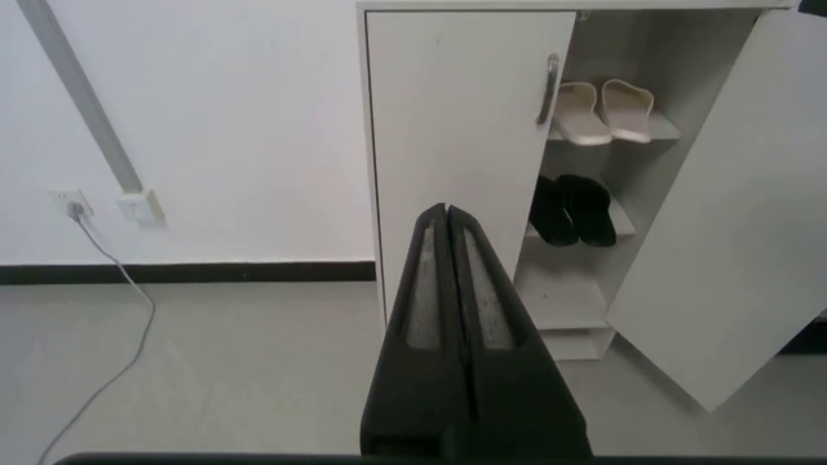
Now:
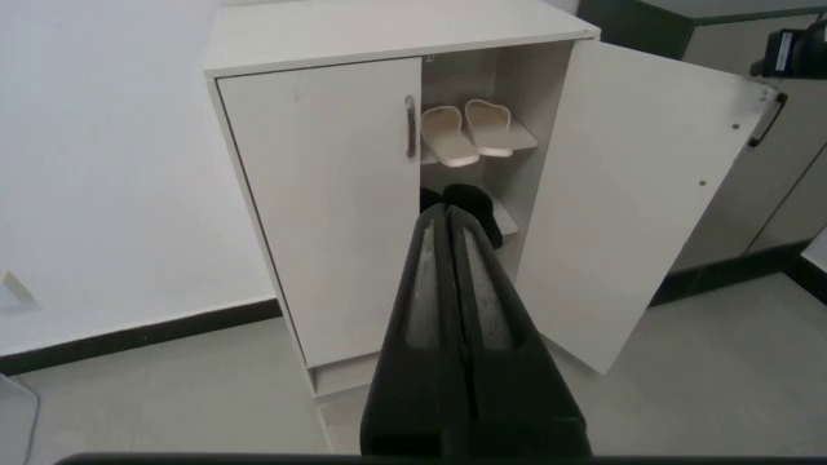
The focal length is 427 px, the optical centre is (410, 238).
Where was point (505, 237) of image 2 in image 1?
[620, 237]
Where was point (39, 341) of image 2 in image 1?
[162, 258]
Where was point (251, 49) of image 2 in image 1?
out of view
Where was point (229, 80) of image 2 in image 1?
[378, 15]
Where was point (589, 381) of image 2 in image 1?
[689, 417]
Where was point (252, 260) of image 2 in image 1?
[352, 219]
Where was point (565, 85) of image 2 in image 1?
[734, 67]
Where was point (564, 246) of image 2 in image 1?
[690, 254]
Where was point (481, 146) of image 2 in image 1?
[616, 128]
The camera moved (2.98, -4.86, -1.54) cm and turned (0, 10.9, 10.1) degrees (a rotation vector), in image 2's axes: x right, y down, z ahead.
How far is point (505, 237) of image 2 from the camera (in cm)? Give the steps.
Same point in image 1: (620, 237)
Lens distortion: small
With the camera's turn undone = (620, 237) rotated by (0, -10.9, -10.1) degrees = (524, 210)
Parallax in y = 210 - 237 = -27 px
Pixels from centre = 210 - 238 = -28 px
Depth = (focal length · move down - pixels from centre · move ahead) / parallax = (427 · (-4.86) - (-28) · (-1.54)) / (-27) = (-2075.22 - 43.12) / (-27) = -2118.34 / (-27) = 78.5 cm
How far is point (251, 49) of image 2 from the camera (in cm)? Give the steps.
Same point in image 1: out of view, so can't triangulate
Depth ≈ 43.3 cm
